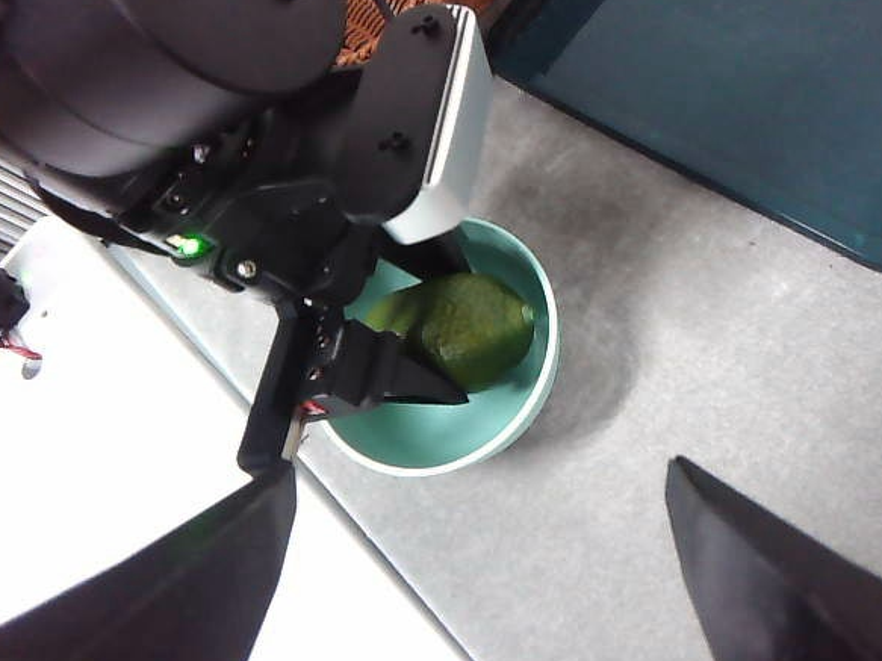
Prompt: How far to go forward till I'm level with the avocado? Reply in plain English.
Response: 15.3 centimetres along the approach axis.

Prompt: How far do the fingertips need to slide left or right to match up with the avocado? Reply in plain English.
Response: 0.6 centimetres to the left, approximately.

